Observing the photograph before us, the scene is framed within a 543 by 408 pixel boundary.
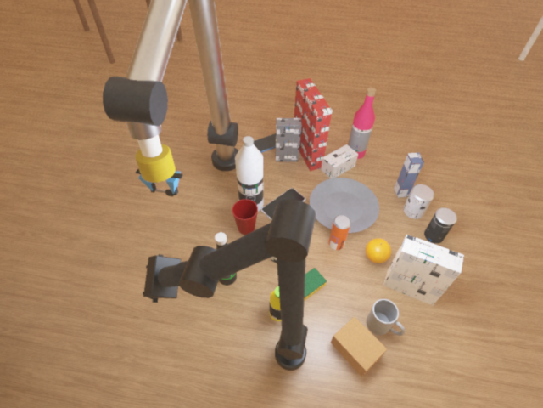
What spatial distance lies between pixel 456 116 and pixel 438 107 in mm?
90

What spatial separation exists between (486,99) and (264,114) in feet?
3.428

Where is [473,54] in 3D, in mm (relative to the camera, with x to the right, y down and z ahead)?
(1063, -786, 2013)

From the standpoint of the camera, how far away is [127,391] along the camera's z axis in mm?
1005

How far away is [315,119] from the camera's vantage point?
130.1 centimetres

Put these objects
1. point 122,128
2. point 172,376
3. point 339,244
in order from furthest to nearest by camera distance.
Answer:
point 122,128 > point 339,244 > point 172,376

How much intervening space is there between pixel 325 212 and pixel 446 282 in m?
0.469

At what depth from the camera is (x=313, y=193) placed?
4.580 ft

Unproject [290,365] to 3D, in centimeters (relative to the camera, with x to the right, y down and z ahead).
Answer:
(5.1, 42.8, 101.6)

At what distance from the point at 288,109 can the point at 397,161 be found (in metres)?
0.538

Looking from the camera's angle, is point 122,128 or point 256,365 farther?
point 122,128

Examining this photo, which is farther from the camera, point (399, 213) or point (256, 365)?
point (399, 213)

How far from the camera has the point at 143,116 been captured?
73.5cm

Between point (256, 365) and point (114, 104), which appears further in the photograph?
point (256, 365)

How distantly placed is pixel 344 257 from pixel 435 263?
0.318m

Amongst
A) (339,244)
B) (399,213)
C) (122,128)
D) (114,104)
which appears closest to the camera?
(114,104)

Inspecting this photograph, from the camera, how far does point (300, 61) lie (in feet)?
6.421

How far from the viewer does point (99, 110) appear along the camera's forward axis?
1.705 meters

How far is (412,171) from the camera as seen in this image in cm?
130.3

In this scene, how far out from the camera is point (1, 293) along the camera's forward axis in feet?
3.832

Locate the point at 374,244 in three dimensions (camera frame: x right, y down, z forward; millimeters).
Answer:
(326, 127, 1207)

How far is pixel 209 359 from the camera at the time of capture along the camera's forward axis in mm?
1057

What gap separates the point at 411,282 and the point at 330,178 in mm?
493
